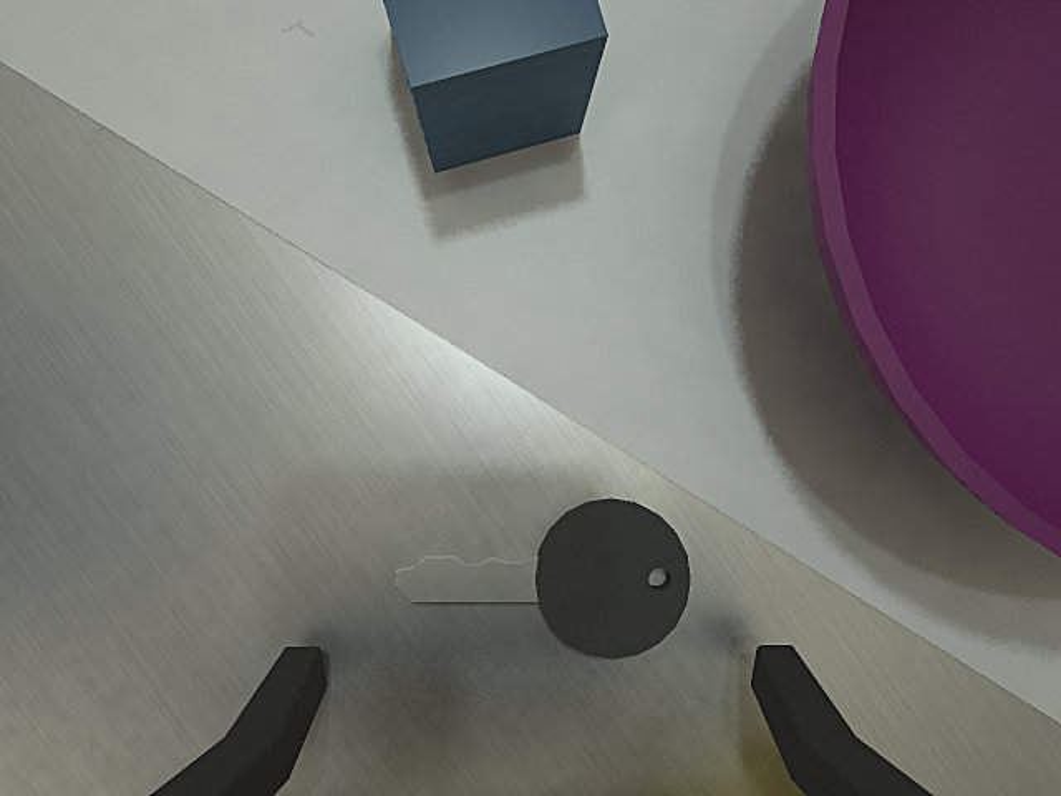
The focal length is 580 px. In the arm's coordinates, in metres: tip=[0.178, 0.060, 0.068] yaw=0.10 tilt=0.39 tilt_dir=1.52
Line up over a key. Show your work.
Key: at (579, 579)
Going straight down, the gripper lands at: (536, 653)
Gap right in the picture ≈ 0.008 m
Gap up in the picture ≈ 0.014 m
Picture right, in the arm's axes = (cos(yaw), sin(yaw)) = (cos(0.10), sin(0.10)) = (0.995, 0.100)
Picture up, in the arm's axes = (-sin(yaw), cos(yaw)) = (-0.100, 0.995)
Move = gap right * picture right + gap up * picture up = 0.008 * (0.995, 0.100) + 0.014 * (-0.100, 0.995) = (0.007, 0.015) m
Goal = tip + move = (0.178, 0.060) + (0.007, 0.015) = (0.185, 0.075) m
Length of the move = sqrt(0.007^2 + 0.015^2) = 0.017 m
Lined up to begin with (within 0.02 m)? 0.017 < 0.02, so yes
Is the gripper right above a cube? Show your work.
Cube: at (496, 72)
Going straight down, the gripper lands at: (536, 653)
Gap right in the picture ≈ -0.006 m
Gap up in the picture ≈ 0.090 m
Picture right, in the arm's axes = (cos(yaw), sin(yaw)) = (cos(0.10), sin(0.10)) = (0.995, 0.100)
Picture up, in the arm's axes = (-sin(yaw), cos(yaw)) = (-0.100, 0.995)
Move = gap right * picture right + gap up * picture up = -0.006 * (0.995, 0.100) + 0.090 * (-0.100, 0.995) = (-0.015, 0.089) m
Goal = tip + move = (0.178, 0.060) + (-0.015, 0.089) = (0.163, 0.149) m
Length of the move = sqrt((-0.015)^2 + 0.089^2) = 0.090 m
Lined up (within 0.02 m)? 0.090 >= 0.02, so no
